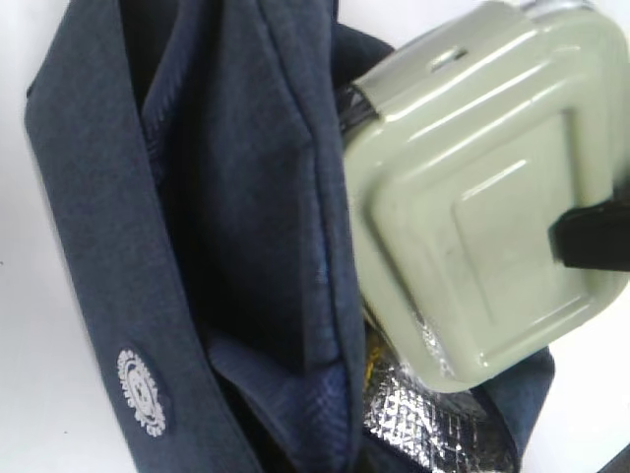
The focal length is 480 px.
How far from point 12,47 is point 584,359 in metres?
0.406

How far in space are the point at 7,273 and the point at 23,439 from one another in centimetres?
9.2

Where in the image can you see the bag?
(225,196)

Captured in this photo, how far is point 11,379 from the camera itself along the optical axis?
26.6cm

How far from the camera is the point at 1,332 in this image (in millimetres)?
265

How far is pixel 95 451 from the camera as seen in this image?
0.275 meters

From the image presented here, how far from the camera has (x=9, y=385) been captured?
0.873 feet

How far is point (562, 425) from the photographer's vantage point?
0.338m

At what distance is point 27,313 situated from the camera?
0.268 metres

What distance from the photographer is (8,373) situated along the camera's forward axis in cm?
26.6

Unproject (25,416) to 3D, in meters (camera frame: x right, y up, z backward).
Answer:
(-0.161, -0.105, -0.268)

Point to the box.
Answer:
(473, 196)

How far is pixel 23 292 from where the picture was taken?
267 millimetres

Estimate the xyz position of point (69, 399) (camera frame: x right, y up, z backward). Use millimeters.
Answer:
(-139, -98, -274)
